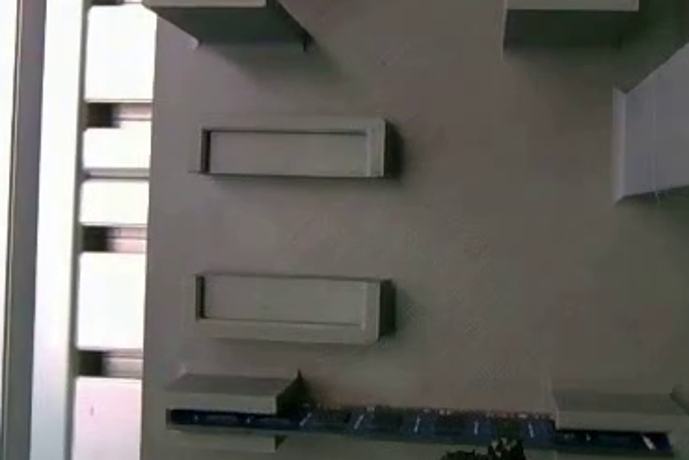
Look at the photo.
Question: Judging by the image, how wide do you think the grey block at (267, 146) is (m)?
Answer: 0.017

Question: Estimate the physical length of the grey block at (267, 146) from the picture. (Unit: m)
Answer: 0.055

